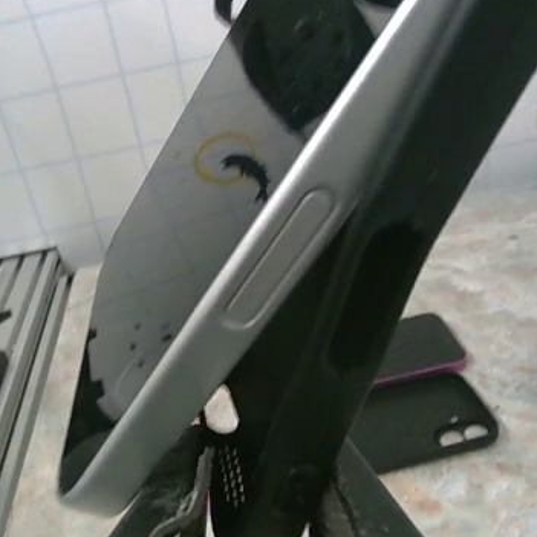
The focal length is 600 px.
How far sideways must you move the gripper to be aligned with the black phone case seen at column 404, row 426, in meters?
right 0.106 meters
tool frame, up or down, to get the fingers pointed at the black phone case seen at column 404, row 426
down
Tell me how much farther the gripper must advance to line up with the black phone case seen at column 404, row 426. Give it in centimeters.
25.5 centimeters
